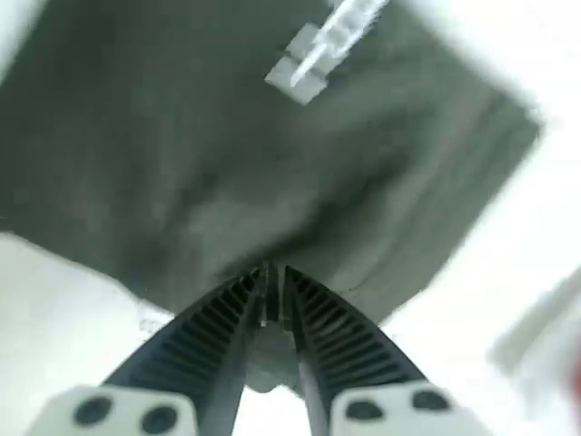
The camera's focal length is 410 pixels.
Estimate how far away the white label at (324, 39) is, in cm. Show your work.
Physical size ≈ 1.9 cm
Opposite edges: (306, 25), (347, 56)
Size in the image = √((347 − 306)² + (56 − 25)²) = 51 px
Depth = focal length × physical size ÷ size in the image = 410 × 1.9 ÷ 51 = 15.3 cm
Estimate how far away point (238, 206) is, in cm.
17.0
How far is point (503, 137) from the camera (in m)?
0.18
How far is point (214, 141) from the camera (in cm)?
16.0
